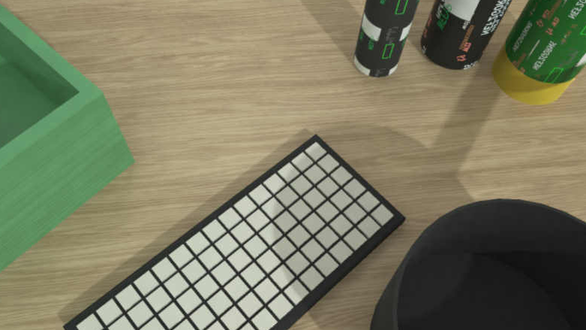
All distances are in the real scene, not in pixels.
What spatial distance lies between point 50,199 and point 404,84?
0.397 m

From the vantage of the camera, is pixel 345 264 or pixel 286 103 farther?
pixel 286 103

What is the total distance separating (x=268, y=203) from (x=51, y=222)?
207 mm

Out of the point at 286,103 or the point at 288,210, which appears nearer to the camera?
the point at 288,210

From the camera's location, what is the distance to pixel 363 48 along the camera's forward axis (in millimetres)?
565

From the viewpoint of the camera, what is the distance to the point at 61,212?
19.06 inches

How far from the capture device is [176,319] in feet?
1.434

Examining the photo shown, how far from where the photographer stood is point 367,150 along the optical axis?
1.797 ft

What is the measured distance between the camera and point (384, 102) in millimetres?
580

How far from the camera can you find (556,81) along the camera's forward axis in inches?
21.65

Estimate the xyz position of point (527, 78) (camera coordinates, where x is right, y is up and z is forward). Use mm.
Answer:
(261, 96, 559)

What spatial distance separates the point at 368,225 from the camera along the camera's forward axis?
1.598ft

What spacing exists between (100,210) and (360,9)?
1.316ft

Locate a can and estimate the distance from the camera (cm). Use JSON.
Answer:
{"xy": [387, 21], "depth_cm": 51.5}

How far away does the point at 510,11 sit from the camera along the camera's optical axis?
2.170 feet

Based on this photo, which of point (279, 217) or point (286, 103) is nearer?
point (279, 217)

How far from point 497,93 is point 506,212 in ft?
0.756

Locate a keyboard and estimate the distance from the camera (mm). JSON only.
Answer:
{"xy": [247, 263], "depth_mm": 464}

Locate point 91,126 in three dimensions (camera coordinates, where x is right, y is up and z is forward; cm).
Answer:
(-17.6, 3.3, 44.1)
